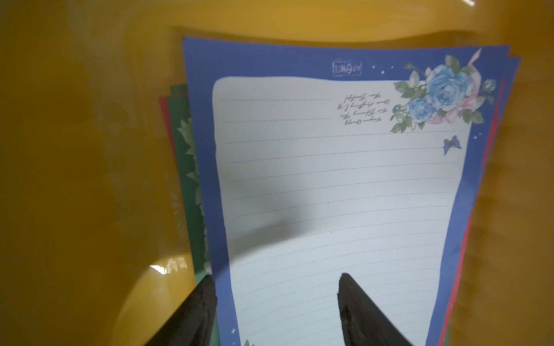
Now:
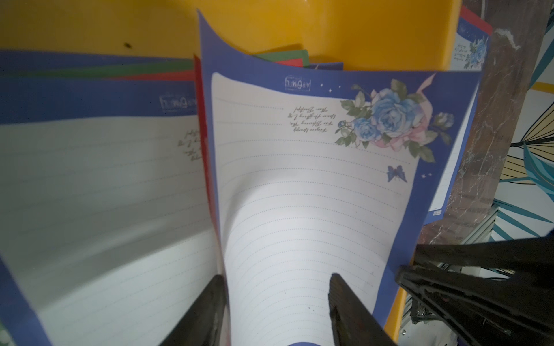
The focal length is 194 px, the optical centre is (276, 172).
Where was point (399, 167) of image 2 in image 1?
moved
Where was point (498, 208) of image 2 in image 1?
out of view
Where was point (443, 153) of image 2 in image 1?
moved
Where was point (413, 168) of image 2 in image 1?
moved
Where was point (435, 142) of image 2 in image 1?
moved
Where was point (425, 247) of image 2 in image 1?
moved
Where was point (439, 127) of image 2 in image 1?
moved
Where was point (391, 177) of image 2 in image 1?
moved
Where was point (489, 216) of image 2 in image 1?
out of view
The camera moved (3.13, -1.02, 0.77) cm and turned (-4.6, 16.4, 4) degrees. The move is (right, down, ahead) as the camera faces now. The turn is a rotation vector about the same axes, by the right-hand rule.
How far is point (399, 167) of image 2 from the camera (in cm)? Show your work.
Match in image 1: it moved, so can't triangulate
Depth ≈ 11.6 cm
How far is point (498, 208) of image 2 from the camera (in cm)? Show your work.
Match in image 1: out of view, so can't triangulate
Depth ≈ 53.2 cm
